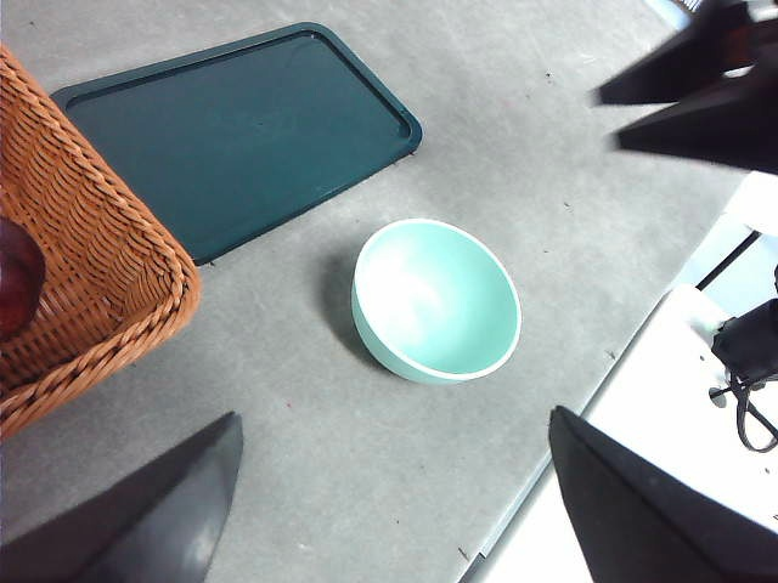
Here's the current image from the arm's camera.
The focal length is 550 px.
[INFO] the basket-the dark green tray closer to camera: The basket.
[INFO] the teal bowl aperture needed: 120 mm.
